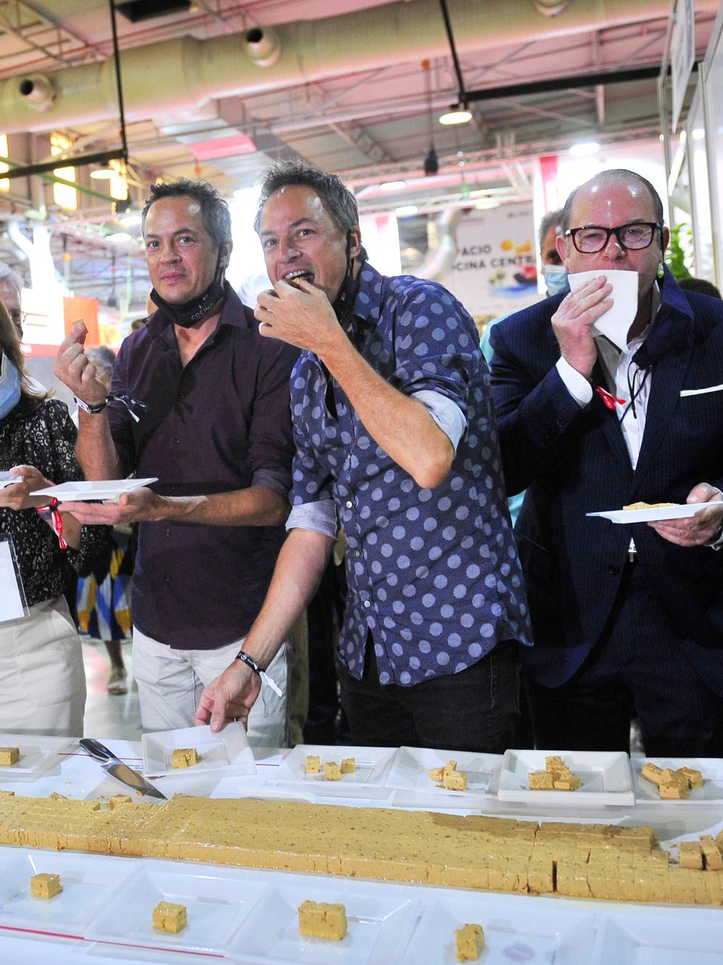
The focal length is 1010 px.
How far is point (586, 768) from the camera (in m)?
1.386
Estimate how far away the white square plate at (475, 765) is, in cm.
150.2
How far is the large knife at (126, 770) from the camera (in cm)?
155.4
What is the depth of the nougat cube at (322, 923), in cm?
103.0
